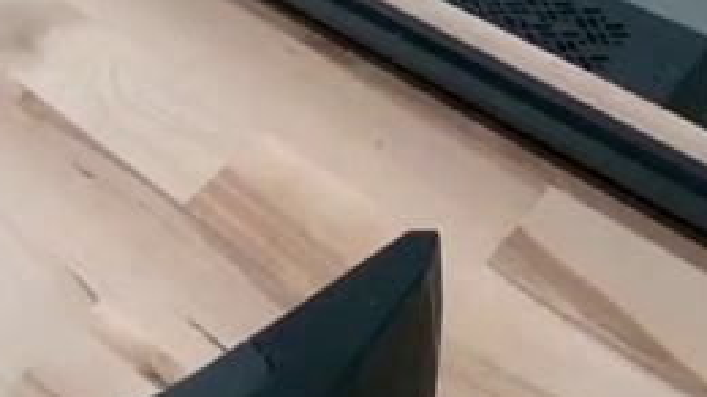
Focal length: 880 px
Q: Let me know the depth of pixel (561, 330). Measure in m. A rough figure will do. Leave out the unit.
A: 0.30
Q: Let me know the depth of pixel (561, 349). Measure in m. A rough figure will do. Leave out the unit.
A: 0.30
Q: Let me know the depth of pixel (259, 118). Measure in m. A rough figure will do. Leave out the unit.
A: 0.39
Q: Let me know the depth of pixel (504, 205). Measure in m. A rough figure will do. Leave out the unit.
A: 0.33
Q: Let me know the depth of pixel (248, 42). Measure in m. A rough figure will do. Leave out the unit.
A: 0.41
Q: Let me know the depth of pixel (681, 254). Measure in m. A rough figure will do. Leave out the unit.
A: 0.30
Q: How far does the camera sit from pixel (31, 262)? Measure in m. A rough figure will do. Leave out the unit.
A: 0.38
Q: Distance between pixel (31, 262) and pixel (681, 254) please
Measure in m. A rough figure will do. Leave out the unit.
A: 0.25
